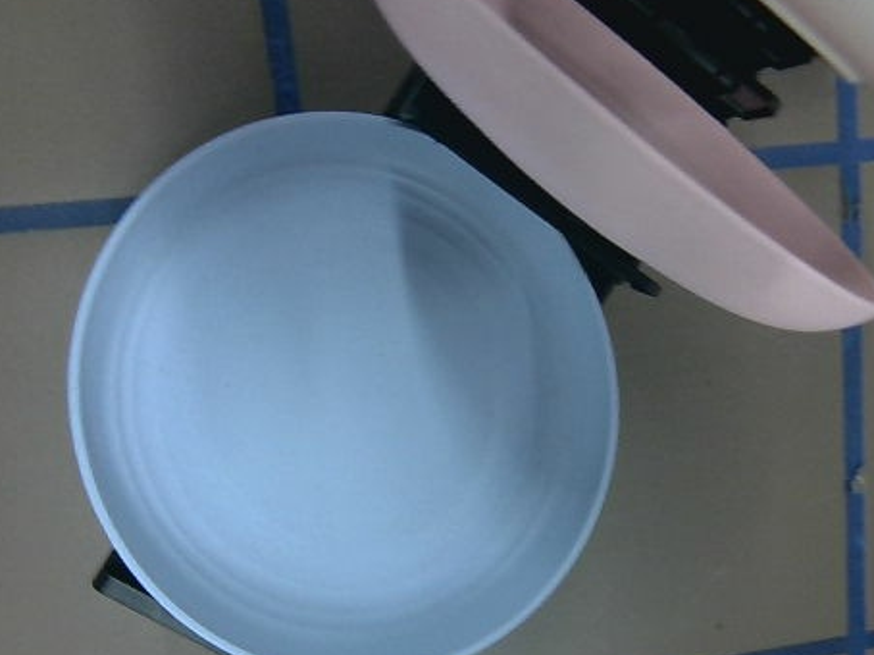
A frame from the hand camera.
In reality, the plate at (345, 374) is 20 centimeters wide.
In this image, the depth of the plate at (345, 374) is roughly 36 centimeters.
